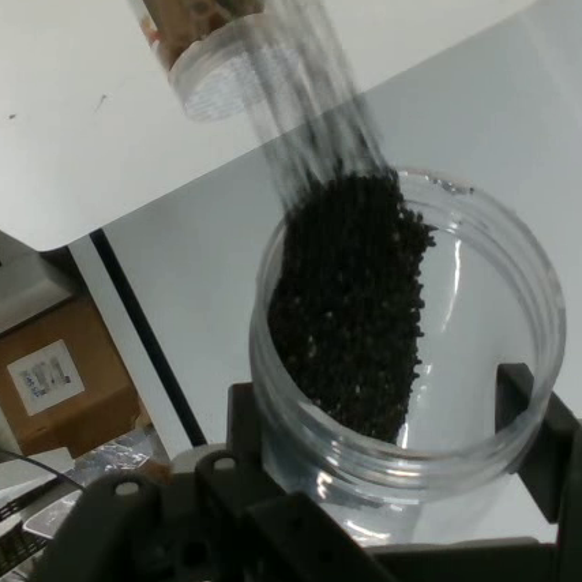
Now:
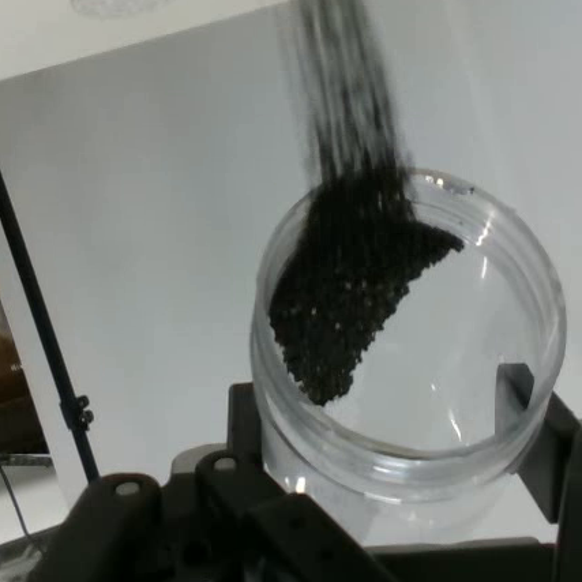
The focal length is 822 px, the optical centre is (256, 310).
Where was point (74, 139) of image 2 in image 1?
[199, 259]
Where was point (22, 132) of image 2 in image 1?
[151, 262]
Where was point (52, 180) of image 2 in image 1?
[185, 301]
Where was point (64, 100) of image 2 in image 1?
[185, 224]
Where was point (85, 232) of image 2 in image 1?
[223, 345]
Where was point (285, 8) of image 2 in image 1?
[380, 94]
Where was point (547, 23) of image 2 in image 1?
out of view
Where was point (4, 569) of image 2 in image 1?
out of view
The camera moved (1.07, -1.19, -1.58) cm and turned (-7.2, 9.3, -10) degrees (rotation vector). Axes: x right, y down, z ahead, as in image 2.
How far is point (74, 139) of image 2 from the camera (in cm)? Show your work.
Match in image 1: (199, 259)
Lens distortion: small
With the camera's turn undone = (199, 259) rotated by (7.2, -9.3, 10) degrees = (80, 130)
Shift in y = 130 - 139 = -9 px, too small to triangulate
Estimated depth ≈ 117.2 cm
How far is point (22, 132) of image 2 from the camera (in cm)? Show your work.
Match in image 1: (151, 262)
Lens distortion: small
With the camera's turn undone = (151, 262) rotated by (7.2, -9.3, 10) degrees = (29, 123)
Shift in y = 123 - 132 = -9 px, too small to triangulate
Estimated depth ≈ 117.1 cm
